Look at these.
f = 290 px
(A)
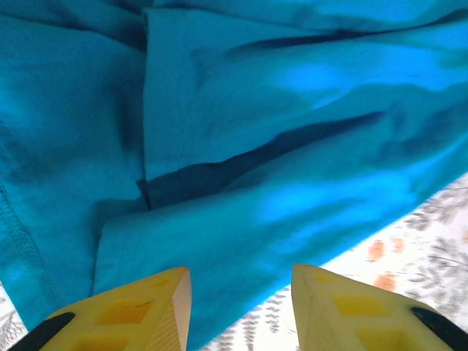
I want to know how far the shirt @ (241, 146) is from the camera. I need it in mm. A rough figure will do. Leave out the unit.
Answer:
173
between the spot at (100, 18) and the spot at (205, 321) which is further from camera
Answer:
spot at (205, 321)
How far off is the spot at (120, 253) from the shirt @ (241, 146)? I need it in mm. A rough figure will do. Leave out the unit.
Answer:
92
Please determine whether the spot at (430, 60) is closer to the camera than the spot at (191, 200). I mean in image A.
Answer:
no
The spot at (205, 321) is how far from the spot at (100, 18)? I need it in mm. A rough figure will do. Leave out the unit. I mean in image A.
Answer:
185
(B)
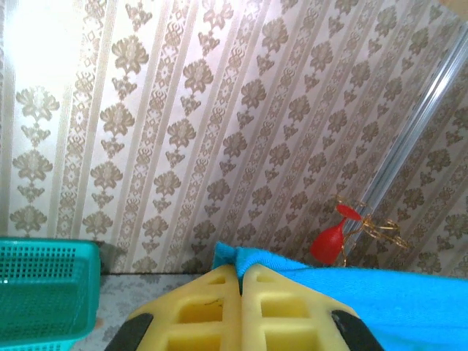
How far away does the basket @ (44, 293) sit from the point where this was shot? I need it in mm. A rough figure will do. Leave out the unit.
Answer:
651
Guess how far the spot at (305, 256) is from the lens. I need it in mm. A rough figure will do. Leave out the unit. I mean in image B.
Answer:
1057
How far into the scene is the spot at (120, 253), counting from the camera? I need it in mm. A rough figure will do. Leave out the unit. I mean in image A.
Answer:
156
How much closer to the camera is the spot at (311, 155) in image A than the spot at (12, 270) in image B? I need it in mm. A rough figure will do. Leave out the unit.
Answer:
465
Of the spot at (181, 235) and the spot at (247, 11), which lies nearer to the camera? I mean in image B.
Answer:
spot at (247, 11)
